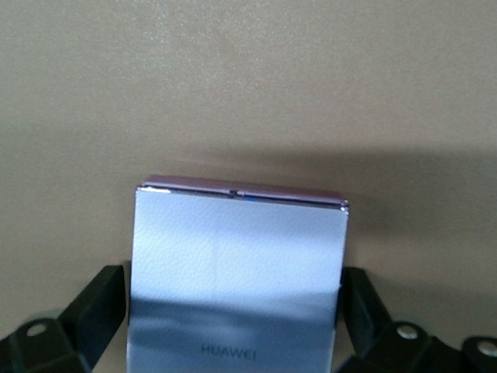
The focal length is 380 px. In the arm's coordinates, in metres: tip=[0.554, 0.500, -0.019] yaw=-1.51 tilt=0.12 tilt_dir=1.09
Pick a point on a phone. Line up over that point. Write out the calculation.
Phone: at (237, 279)
Where the gripper would land: (238, 277)
Offset right in the picture ≈ 0.006 m
Offset up in the picture ≈ 0.013 m
Picture right, in the arm's axes = (cos(yaw), sin(yaw)) = (cos(-1.51), sin(-1.51)) = (0.061, -0.998)
Picture up, in the arm's axes = (-sin(yaw), cos(yaw)) = (0.998, 0.061)
Move = offset right * picture right + offset up * picture up = 0.006 * (0.061, -0.998) + 0.013 * (0.998, 0.061) = (0.013, -0.005) m
Goal = tip + move = (0.554, 0.500) + (0.013, -0.005) = (0.567, 0.495) m
Length of the move = sqrt(0.013^2 + (-0.005)^2) = 0.014 m
Lined up before moving (within 0.02 m)? 0.014 < 0.02, so yes
